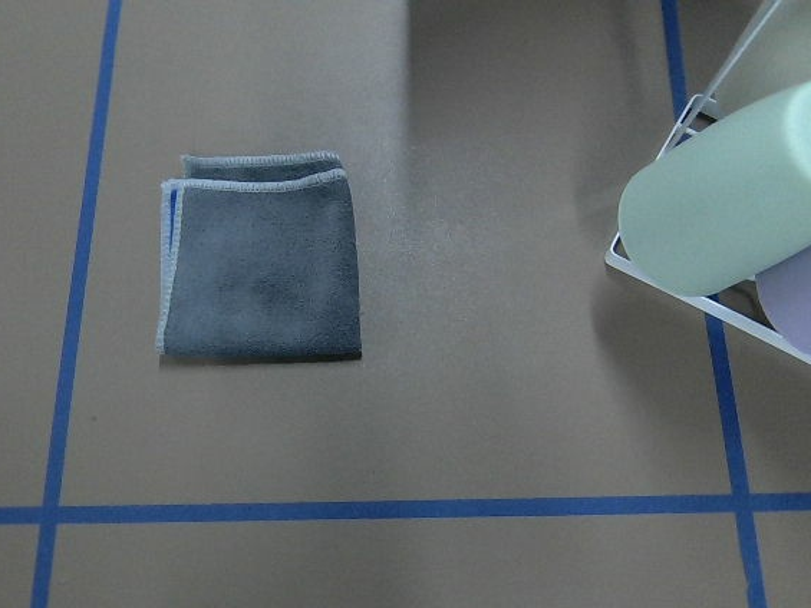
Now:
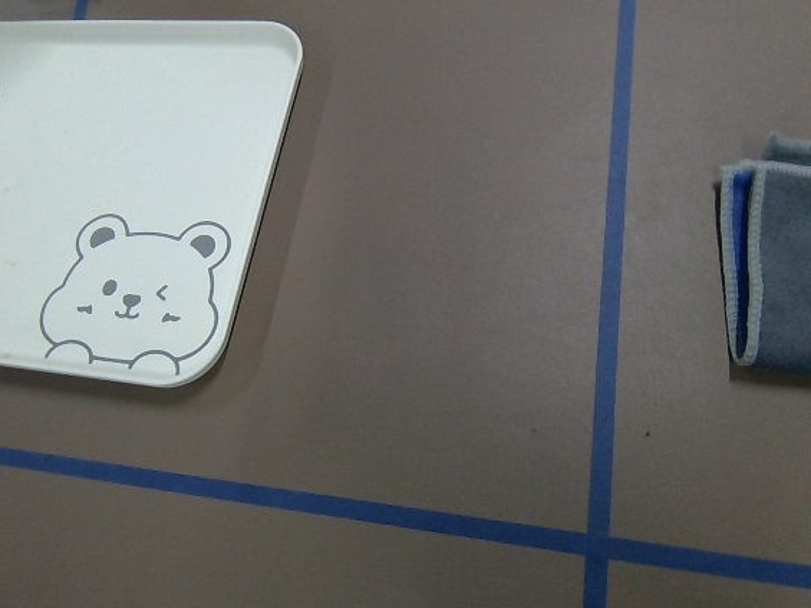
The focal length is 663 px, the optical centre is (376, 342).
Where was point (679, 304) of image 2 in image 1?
[127, 306]
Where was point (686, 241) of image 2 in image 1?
[138, 250]
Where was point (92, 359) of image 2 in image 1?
out of view
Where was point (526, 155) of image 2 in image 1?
[15, 183]
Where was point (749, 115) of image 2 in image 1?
[198, 132]
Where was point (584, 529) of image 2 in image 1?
[40, 503]
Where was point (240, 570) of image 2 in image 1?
out of view
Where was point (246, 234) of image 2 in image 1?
out of view
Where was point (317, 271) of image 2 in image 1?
out of view
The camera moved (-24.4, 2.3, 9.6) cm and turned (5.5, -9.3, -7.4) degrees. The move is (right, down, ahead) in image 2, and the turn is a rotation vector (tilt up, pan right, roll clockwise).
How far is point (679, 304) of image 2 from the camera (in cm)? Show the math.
Match in image 1: (127, 306)
Lens distortion: small
Corrected for the turn = (127, 306) rotated by (-5.5, 9.3, 7.4) degrees = (246, 346)
Disparity in x = 246 − 679 = -433 px
Pixels from centre = 246 − 376 = -130 px
Depth = (focal length × move right − pixels from centre × move ahead) ÷ disparity = (663 × (-24.4) − (-130) × 9.6) ÷ (-433) = (-16177.2 − (-1248)) ÷ (-433) = -14929.2 ÷ (-433) = 34.5 cm
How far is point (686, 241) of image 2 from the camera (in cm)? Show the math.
Match in image 1: (138, 250)
Lens distortion: small
Corrected for the turn = (138, 250) rotated by (-5.5, 9.3, 7.4) degrees = (264, 295)
Disparity in x = 264 − 686 = -422 px
Pixels from centre = 264 − 376 = -112 px
Depth = (focal length × move right − pixels from centre × move ahead) ÷ disparity = (663 × (-24.4) − (-112) × 9.6) ÷ (-422) = (-16177.2 − (-1075.2)) ÷ (-422) = -15102 ÷ (-422) = 35.8 cm
